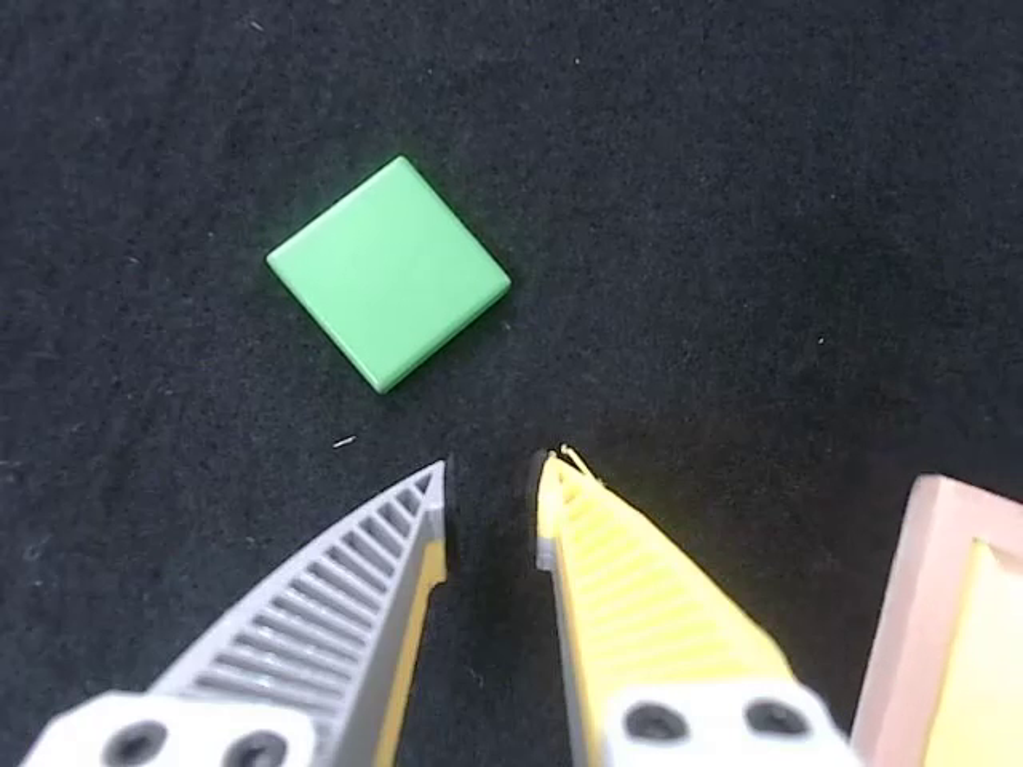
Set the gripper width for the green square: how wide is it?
3 centimetres
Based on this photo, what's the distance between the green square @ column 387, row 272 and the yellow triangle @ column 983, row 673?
14 centimetres
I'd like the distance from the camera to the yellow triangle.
14 centimetres
